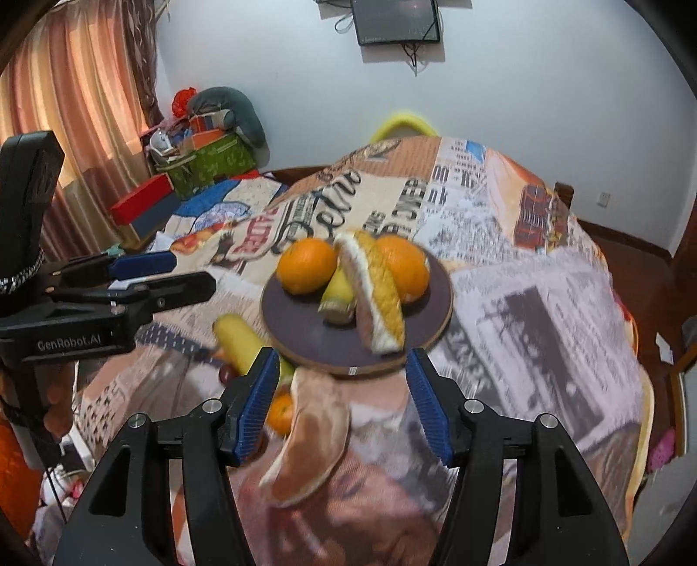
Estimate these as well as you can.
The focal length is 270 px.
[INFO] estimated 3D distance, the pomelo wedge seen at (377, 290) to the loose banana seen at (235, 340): 0.130 meters
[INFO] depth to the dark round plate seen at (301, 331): 0.250 meters
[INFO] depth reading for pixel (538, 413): 0.157 meters
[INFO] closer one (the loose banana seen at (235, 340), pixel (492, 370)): Pixel (492, 370)
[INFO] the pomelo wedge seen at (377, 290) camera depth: 0.196 meters
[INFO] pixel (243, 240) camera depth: 0.396 meters
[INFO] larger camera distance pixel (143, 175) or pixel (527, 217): Pixel (143, 175)
